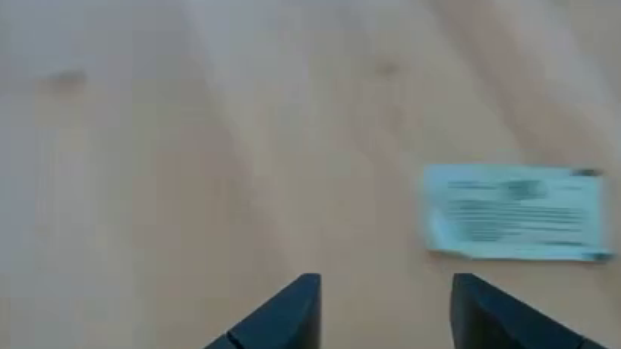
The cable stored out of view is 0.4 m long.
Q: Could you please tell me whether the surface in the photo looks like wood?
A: Yes, the surface looks like pale wood.
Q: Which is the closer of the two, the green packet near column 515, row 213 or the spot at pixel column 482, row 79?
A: the green packet near column 515, row 213
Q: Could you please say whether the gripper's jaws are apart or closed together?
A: Apart
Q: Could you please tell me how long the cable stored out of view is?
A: 0.4 m
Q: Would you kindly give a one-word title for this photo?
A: Tabletop
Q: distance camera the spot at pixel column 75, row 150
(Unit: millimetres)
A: approximately 188 millimeters
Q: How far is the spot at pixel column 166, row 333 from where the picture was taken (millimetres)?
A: approximately 155 millimeters
